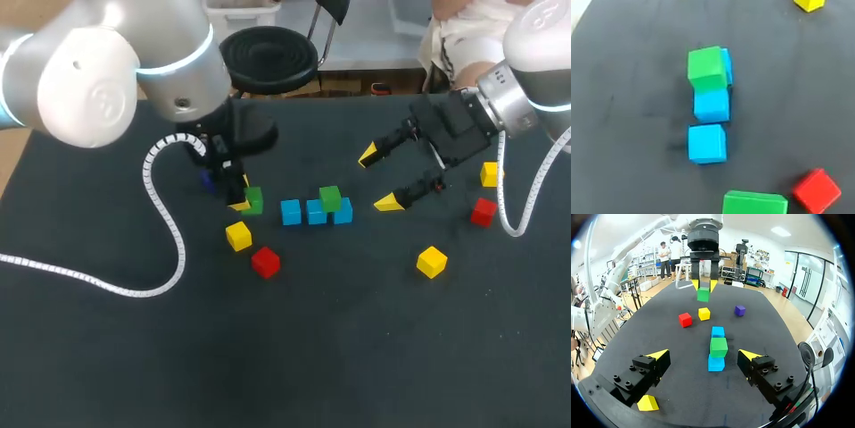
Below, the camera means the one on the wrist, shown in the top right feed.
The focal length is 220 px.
> checking depth order, the point at (632, 107) or the point at (791, 210) nearer the camera?
the point at (791, 210)
> how far between the red cube at (817, 192) and the point at (706, 199)
0.109 meters
> Please tell me the depth of the point at (741, 51) as seen from the camera.
0.264 meters
> Tell me how far into the scene the red cube at (817, 192) sits, measured from the camera.
0.161 meters
